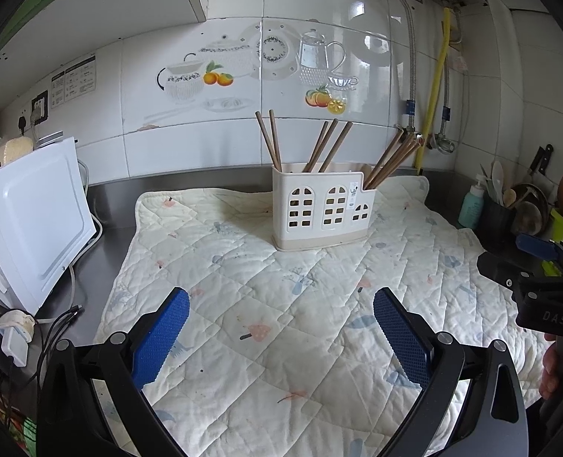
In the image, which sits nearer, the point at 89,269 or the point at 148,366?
the point at 148,366

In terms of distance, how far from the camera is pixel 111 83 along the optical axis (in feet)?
1.106

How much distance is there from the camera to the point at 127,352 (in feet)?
0.180

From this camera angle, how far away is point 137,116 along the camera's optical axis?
0.398 metres

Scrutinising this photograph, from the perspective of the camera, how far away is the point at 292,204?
371mm

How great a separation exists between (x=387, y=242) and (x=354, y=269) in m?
0.125

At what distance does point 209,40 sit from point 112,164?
370 millimetres

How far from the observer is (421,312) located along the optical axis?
0.268m

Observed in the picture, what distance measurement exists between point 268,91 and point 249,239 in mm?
322

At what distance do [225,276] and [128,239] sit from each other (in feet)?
0.948

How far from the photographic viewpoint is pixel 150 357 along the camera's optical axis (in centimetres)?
6.2

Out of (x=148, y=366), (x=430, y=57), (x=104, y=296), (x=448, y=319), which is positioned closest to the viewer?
(x=148, y=366)

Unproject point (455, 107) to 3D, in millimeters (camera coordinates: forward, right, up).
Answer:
(503, 569, 393)

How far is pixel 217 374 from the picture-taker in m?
0.200

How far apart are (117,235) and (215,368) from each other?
439mm

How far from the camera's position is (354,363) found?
0.707ft

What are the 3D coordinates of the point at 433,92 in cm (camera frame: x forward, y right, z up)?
(43.0, 40.8, 36.3)

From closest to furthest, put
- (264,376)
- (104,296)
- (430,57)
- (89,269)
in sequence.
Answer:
(264,376) < (104,296) < (89,269) < (430,57)

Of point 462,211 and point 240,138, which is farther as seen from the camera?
point 462,211

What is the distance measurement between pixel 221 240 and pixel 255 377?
11.06 inches

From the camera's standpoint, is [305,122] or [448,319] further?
[305,122]

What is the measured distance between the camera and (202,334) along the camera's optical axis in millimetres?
246

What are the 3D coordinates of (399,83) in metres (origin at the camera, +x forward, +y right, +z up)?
(0.459, 0.315, 0.384)
